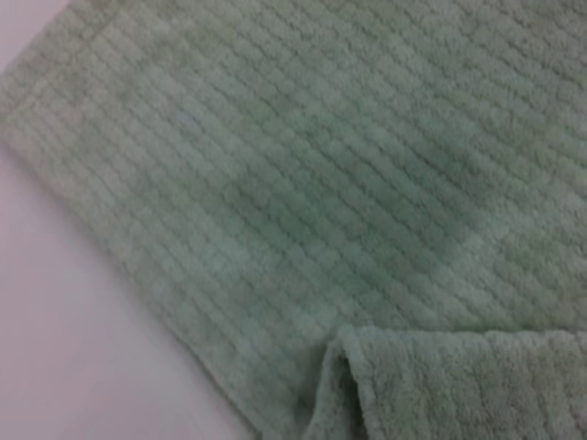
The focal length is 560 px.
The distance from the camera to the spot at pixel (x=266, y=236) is 245 mm.
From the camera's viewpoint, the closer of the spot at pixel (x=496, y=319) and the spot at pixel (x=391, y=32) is the spot at pixel (x=496, y=319).
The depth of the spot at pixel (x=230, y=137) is 259 mm.
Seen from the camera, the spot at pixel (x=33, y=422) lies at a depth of 256 mm.
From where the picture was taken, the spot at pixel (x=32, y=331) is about 266 mm away.
